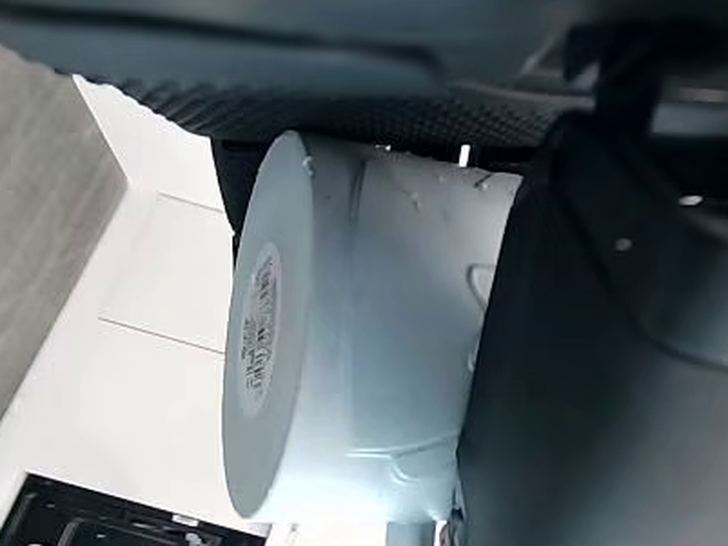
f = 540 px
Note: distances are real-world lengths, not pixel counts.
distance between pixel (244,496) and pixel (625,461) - 6.2 centimeters
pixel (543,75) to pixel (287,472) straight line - 5.7 centimeters
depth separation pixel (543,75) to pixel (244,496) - 3.5 centimeters
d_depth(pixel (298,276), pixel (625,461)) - 2.5 centimeters
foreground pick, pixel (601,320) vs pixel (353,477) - pixel (601,320)
